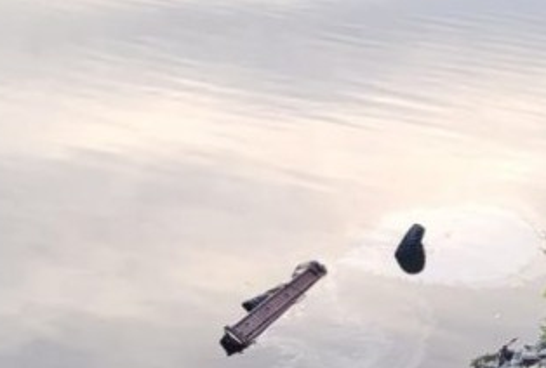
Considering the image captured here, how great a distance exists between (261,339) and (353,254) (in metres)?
3.23

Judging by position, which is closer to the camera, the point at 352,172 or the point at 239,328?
the point at 239,328

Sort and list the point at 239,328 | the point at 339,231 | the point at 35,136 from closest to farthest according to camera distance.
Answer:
the point at 239,328, the point at 339,231, the point at 35,136

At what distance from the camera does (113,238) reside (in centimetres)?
2287

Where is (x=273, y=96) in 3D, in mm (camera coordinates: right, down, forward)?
(31, -2404, 29572)

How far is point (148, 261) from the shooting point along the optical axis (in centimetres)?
2199

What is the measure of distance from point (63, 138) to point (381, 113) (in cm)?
815

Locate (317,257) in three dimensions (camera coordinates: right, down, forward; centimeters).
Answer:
(90, 149, 2185)

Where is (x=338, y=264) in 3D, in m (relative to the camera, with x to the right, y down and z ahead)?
(1.30, 1.61, 21.52)

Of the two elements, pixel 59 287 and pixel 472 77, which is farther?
pixel 472 77

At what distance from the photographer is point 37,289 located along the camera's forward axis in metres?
21.6

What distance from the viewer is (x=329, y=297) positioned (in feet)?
67.3

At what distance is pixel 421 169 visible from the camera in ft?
82.1

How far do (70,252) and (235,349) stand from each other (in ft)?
16.5

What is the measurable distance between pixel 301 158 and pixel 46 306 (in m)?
7.63

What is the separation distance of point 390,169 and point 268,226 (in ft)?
12.1

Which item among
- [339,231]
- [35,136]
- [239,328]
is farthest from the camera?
[35,136]

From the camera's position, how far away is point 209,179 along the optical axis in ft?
82.3

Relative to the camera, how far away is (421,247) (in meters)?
21.3

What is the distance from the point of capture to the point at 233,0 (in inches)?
1512

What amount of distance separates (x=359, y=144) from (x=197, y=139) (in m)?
4.08

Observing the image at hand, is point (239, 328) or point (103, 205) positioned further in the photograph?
point (103, 205)

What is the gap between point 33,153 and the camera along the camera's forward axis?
89.3 feet
